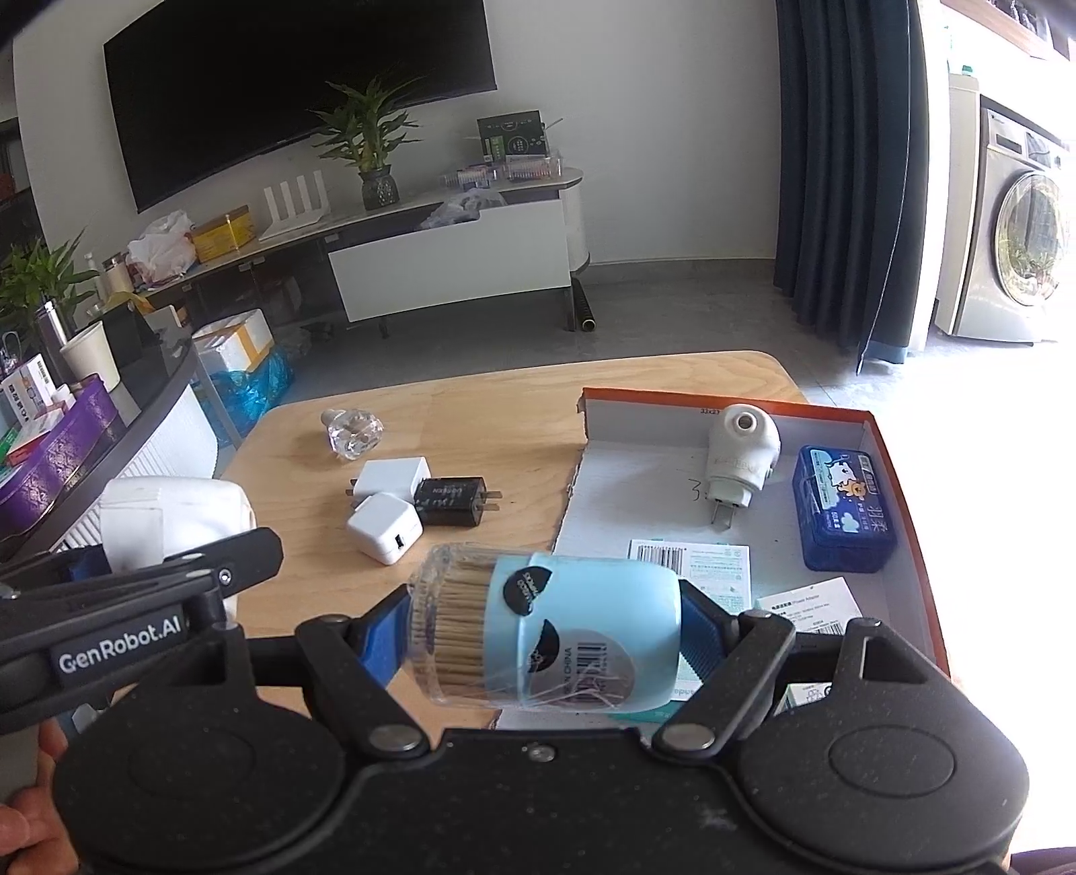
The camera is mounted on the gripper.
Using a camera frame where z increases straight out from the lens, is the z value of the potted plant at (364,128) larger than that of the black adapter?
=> yes
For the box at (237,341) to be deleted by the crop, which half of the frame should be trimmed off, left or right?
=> left
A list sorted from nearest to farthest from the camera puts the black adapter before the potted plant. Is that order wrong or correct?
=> correct
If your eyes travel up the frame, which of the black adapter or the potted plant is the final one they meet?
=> the potted plant
